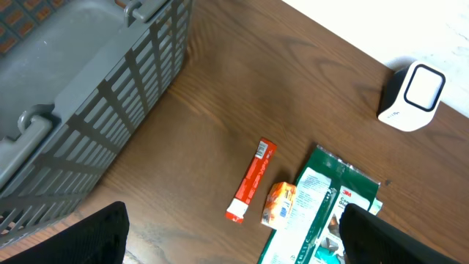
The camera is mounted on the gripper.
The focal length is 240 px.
How far ahead of your fingertips is the grey slatted plastic basket at (x=106, y=100), counting only the way the gripper faces?
140 millimetres
As viewed from the wrist camera, by how much is the grey slatted plastic basket at (x=106, y=100) above or below the gripper's line?
2 millimetres up
to reach the grey slatted plastic basket at (x=106, y=100) do the jaws go right? Reply YES or NO.
NO
